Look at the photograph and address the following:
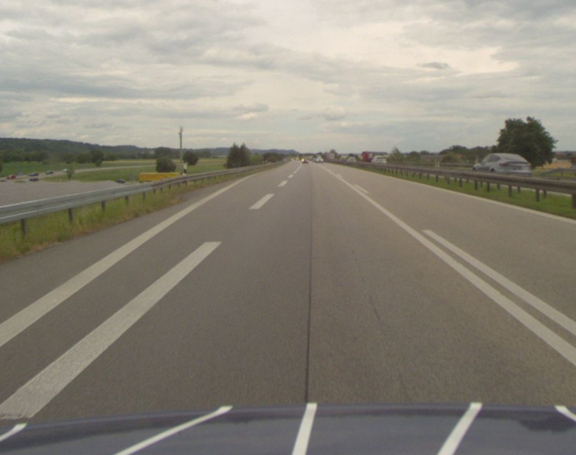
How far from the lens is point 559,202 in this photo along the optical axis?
14031 millimetres

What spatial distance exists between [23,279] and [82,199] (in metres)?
4.83

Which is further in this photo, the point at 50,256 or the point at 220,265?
the point at 50,256

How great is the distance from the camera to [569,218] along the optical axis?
1082 cm

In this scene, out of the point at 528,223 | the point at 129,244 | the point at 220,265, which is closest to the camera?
the point at 220,265

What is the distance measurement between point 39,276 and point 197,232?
409 centimetres

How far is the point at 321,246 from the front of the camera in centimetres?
911

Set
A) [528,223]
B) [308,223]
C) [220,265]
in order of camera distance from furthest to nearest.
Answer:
[308,223] → [528,223] → [220,265]

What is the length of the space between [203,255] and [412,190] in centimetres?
1405

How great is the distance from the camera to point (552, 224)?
1042 centimetres

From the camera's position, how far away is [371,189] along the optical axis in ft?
71.7

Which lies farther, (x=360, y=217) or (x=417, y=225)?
(x=360, y=217)

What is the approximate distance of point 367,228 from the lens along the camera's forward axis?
35.8 feet

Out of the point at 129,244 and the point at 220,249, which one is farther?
the point at 129,244

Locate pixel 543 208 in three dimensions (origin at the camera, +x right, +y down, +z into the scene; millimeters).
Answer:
(6955, -514, 12874)

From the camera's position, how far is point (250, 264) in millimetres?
7815

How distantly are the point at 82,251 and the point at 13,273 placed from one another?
5.55ft

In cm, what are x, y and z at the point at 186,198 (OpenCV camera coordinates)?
(-420, -126, 2065)

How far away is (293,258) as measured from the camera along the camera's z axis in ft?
26.6

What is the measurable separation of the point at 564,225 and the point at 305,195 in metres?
11.4

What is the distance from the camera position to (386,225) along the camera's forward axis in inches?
434

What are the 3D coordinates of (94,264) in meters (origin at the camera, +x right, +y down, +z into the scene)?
(-3.09, 0.56, 8.16)

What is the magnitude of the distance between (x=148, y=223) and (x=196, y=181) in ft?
55.1
